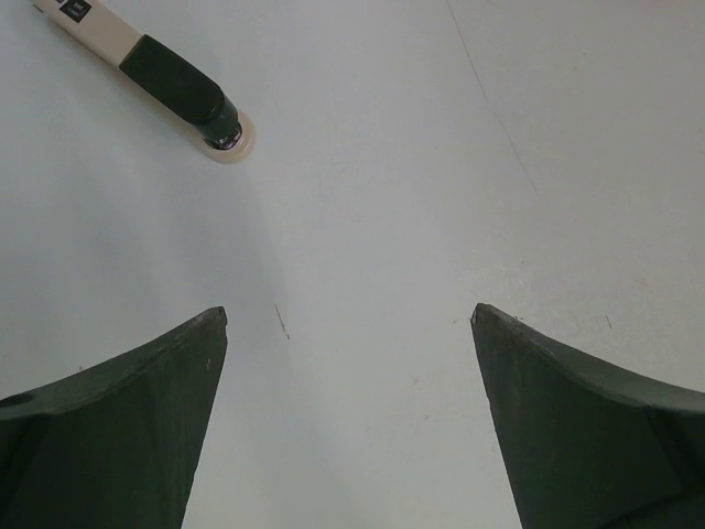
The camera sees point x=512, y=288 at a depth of 31.2 cm.
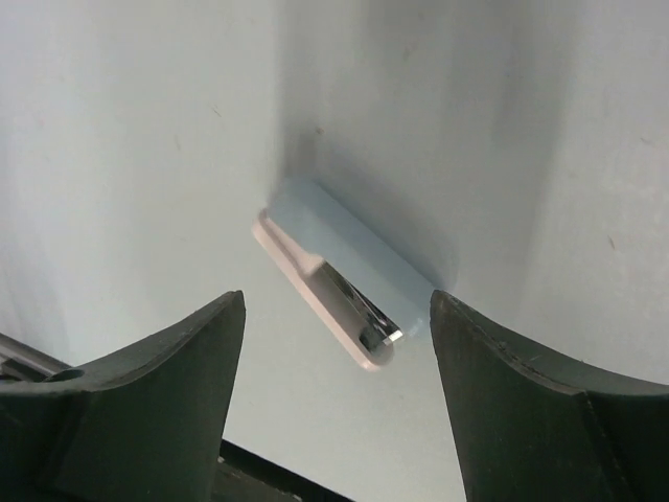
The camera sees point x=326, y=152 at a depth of 21.6 cm.
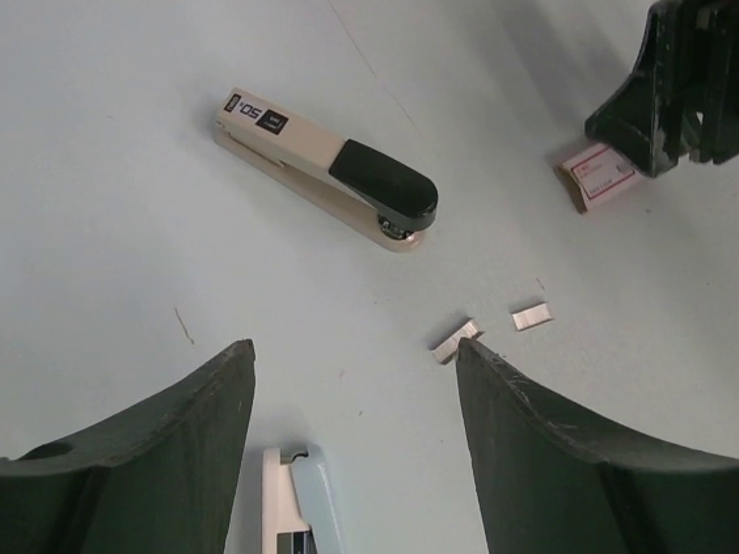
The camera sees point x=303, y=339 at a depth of 32.3 cm.
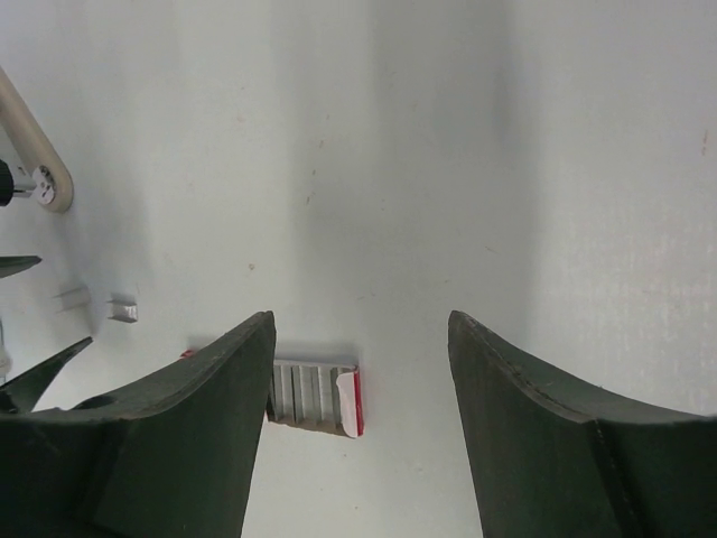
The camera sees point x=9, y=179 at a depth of 29.6 cm.
